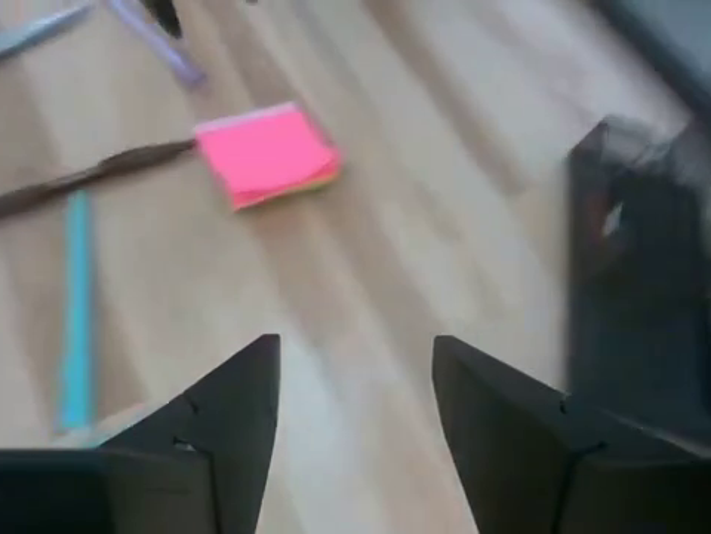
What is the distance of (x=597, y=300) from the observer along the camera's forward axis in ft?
1.047

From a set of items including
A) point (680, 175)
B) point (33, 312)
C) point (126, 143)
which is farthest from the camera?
point (680, 175)

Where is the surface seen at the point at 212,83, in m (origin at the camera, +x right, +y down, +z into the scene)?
(-0.103, -0.131, 0.336)

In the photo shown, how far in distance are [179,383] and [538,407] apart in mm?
212

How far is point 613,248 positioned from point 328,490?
239mm

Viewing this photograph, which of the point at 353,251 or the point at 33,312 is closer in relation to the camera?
the point at 33,312

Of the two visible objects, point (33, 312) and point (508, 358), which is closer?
point (33, 312)

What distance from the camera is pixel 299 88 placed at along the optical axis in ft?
1.161

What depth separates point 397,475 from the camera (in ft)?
0.831

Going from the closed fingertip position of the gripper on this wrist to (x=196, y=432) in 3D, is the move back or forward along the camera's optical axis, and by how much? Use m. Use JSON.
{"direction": "back", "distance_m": 0.049}

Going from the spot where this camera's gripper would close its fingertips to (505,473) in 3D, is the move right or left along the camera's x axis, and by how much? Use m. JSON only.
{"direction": "right", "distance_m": 0.023}

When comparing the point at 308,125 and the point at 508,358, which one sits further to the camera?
the point at 308,125

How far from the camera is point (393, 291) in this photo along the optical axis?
30.0 cm

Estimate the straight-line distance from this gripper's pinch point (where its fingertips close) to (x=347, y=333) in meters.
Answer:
0.172

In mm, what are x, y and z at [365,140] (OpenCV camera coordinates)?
(6, -91, 347)

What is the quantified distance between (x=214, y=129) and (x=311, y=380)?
0.177 meters

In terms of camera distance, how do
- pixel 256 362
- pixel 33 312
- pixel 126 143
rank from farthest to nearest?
pixel 126 143 > pixel 33 312 > pixel 256 362

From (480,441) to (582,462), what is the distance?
0.027 m

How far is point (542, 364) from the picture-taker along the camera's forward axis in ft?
0.996

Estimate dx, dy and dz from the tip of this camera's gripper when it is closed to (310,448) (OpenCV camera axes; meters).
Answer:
(-0.024, 0.075, 0.138)

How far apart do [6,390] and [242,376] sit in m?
0.213

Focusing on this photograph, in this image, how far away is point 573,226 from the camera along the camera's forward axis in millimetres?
355

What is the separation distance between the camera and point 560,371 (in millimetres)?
304

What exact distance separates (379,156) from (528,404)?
287 millimetres

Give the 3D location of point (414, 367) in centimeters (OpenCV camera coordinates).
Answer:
(3.3, 5.8, 28.2)

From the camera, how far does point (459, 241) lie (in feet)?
1.079

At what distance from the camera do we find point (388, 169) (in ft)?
1.116
